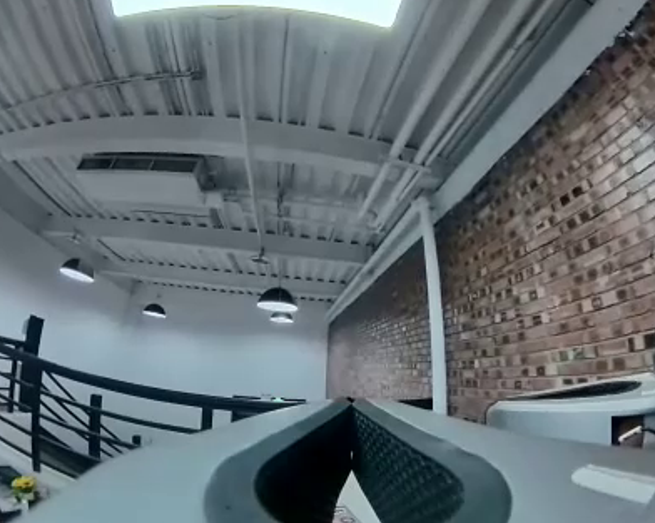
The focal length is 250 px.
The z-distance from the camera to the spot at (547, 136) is 95 centimetres.
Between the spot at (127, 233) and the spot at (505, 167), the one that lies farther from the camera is the spot at (127, 233).
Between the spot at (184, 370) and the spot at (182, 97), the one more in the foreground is the spot at (182, 97).
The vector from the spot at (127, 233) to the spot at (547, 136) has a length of 472 centimetres.
